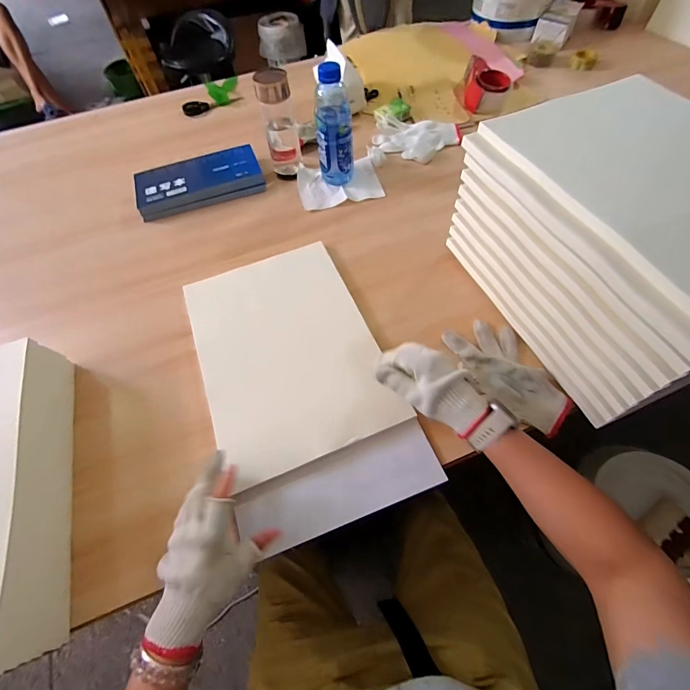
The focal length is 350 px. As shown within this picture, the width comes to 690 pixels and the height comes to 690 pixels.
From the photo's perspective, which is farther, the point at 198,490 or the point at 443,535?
the point at 443,535

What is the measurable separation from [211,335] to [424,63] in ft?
3.075

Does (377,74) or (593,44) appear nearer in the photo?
(377,74)

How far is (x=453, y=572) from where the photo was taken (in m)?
0.602

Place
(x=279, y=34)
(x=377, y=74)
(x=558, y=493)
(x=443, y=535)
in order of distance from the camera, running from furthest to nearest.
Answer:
(x=279, y=34) → (x=377, y=74) → (x=443, y=535) → (x=558, y=493)

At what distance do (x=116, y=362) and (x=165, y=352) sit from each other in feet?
0.248

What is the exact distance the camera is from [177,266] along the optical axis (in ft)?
2.188

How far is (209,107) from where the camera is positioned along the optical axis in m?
0.953

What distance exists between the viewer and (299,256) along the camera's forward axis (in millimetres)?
646

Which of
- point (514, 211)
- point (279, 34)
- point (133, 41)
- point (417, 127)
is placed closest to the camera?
point (514, 211)

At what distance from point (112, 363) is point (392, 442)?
449 mm

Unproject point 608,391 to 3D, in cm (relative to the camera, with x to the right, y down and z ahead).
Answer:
(30.9, 5.4, 41.5)

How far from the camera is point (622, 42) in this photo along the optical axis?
1.035 meters

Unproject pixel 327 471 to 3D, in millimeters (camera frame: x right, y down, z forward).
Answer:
(-22, 160, 451)

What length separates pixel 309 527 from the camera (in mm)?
418

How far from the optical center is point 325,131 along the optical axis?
0.671m

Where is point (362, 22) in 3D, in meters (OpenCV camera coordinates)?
(0.053, -0.986, 1.083)

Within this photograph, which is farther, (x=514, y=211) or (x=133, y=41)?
(x=133, y=41)

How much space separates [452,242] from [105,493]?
64.4 cm

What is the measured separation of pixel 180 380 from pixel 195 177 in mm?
459

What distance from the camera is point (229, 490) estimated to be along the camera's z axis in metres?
0.379

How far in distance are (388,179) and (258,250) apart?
0.320m

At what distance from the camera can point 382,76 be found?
0.945m
